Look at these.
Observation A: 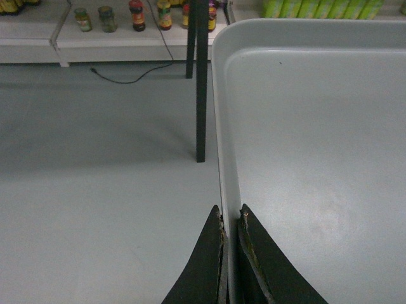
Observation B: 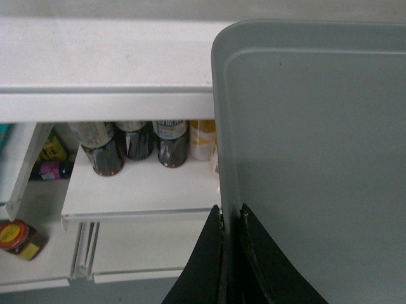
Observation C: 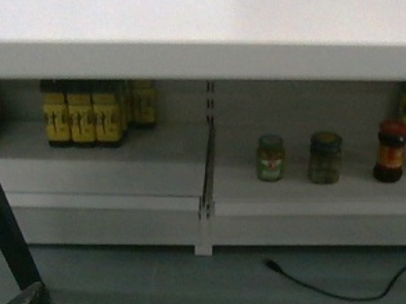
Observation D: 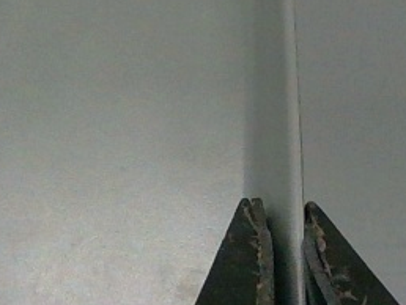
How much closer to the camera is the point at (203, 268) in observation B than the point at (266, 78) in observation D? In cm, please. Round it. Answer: 5 cm
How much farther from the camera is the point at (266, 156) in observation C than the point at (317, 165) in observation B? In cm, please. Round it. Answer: 116 cm
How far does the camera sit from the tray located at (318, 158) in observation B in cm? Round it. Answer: 12 cm
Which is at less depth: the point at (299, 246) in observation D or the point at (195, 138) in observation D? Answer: the point at (299, 246) in observation D
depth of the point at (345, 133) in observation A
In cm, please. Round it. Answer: 13 cm
